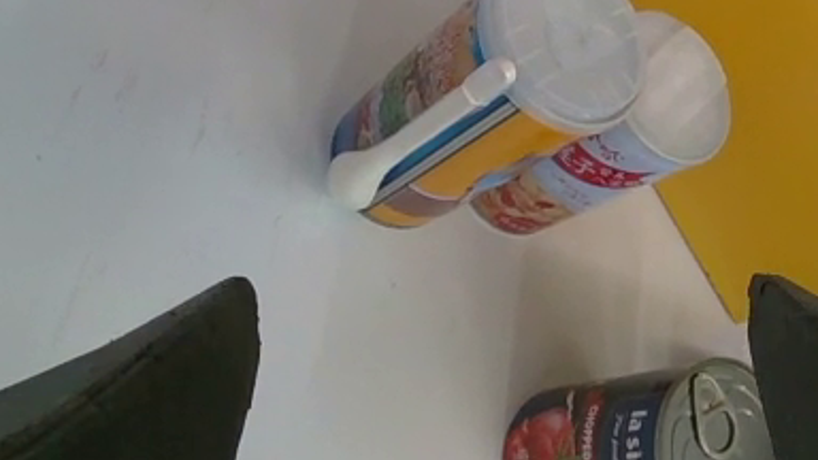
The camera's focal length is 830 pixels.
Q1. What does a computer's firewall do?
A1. It filters network traffic to block unwanted connections.

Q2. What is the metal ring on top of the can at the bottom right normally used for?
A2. It is pulled to open the can's lid.

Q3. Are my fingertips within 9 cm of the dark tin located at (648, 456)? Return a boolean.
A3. false

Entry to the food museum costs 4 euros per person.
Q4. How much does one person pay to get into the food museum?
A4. One person pays 4 euros to get in.

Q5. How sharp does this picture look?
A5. Slightly soft and blurry

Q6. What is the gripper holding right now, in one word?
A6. Nothing

